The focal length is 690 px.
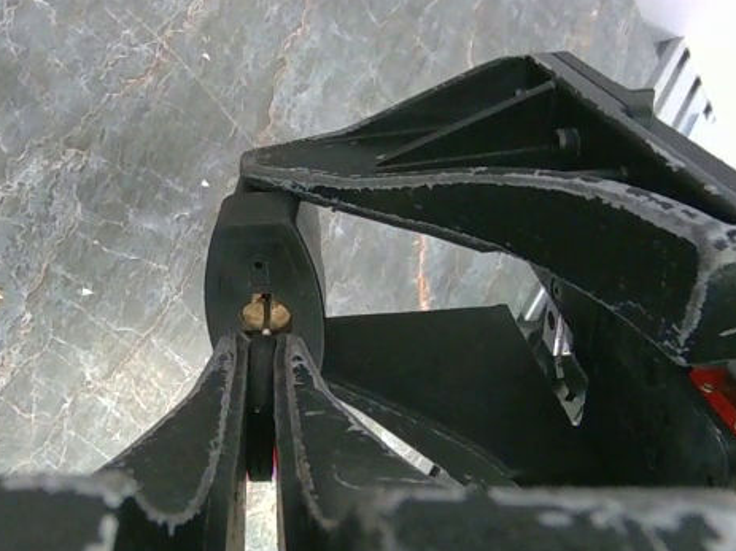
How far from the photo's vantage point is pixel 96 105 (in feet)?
0.868

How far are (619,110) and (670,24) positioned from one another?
53.8 cm

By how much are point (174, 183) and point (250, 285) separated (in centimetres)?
14.4

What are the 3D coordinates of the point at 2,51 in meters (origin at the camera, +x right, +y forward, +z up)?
(-0.136, 0.238, 0.084)

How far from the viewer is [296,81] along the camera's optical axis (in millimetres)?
336

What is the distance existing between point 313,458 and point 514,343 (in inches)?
5.22

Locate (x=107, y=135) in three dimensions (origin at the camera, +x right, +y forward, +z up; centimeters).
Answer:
(-10.6, 26.8, 5.7)

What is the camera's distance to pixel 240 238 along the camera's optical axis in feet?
0.526

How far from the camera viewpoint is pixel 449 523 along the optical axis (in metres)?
0.033

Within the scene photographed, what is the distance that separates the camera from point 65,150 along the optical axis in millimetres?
256

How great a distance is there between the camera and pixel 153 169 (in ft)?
0.928

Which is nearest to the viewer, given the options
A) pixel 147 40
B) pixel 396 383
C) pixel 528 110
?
pixel 528 110

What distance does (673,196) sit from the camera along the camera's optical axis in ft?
0.396

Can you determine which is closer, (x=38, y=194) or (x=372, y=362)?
(x=372, y=362)

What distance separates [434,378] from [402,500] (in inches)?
6.33

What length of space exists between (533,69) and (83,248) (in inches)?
7.14

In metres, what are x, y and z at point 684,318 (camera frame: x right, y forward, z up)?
(0.045, 0.105, -0.006)

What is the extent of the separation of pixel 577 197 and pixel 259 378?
6.2cm

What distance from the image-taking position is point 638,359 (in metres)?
0.149

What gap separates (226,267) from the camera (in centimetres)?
16.3

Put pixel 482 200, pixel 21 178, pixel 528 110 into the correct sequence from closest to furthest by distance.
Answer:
pixel 482 200
pixel 528 110
pixel 21 178

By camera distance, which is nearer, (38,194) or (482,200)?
(482,200)

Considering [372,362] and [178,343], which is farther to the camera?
[178,343]
